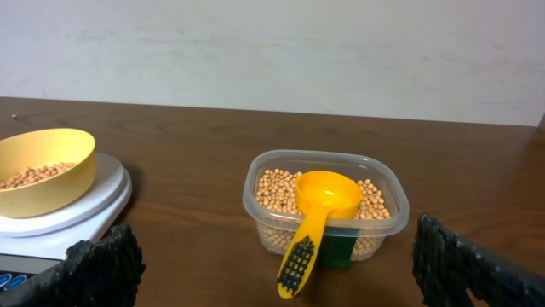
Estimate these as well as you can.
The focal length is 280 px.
Project the fingertip-to-bowl seen at (52, 146) vector onto the approach axis: how long is it, in centimeters? Reply in plain English.
=> About 23.2 centimeters.
Give the distance from the end effector fingertips to the scale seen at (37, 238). I need it in centimeters. Reply in plain English.
=> The scale is 29.4 centimeters away.
Sideways move to line up with the bowl seen at (52, 146), please. I need it in centimeters. Reply in plain English.
=> My estimate is 26.7 centimeters to the left.
If we only count the gripper's forward direction, how far is the yellow scoop from the fingertips, in centimeters? Reply in plain English.
=> Something like 16.8 centimeters.
left or right for the yellow scoop
Reply in plain English.
=> Right, I think.
